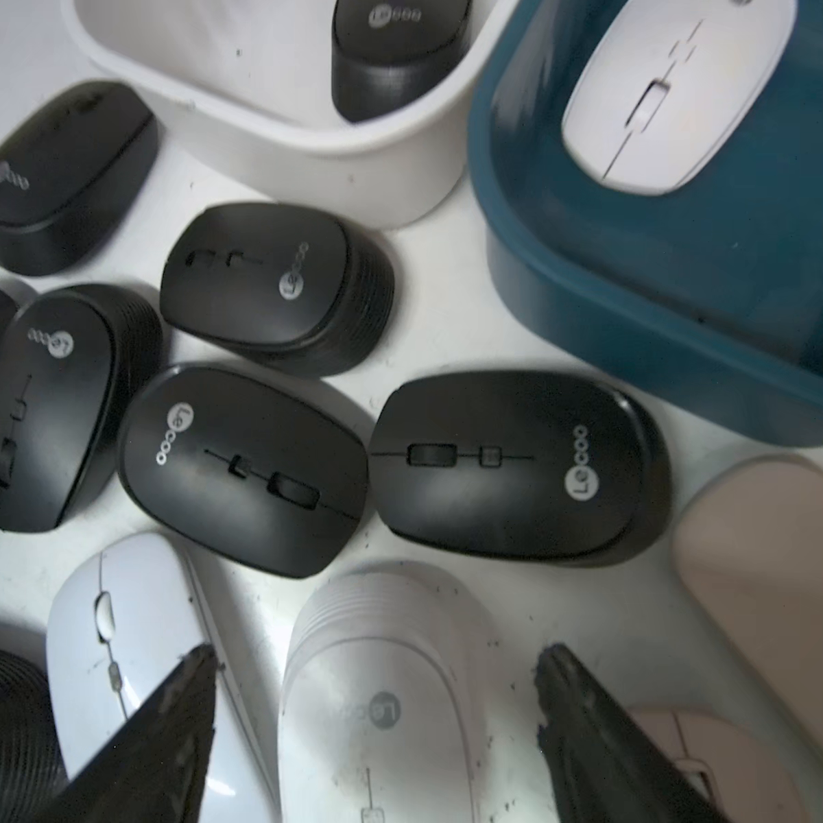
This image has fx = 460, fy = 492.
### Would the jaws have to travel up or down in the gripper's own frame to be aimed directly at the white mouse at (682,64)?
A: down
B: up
B

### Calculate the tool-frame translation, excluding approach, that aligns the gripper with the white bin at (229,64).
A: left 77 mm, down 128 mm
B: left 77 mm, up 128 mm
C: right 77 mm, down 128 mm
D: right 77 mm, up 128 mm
B

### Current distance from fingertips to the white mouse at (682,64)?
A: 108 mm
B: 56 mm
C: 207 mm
C

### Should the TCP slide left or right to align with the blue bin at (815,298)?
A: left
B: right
B

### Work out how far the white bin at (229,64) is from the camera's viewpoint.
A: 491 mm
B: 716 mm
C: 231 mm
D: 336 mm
C

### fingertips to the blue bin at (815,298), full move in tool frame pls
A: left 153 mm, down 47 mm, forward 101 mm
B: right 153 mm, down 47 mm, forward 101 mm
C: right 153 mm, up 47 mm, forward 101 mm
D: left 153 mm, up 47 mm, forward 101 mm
C

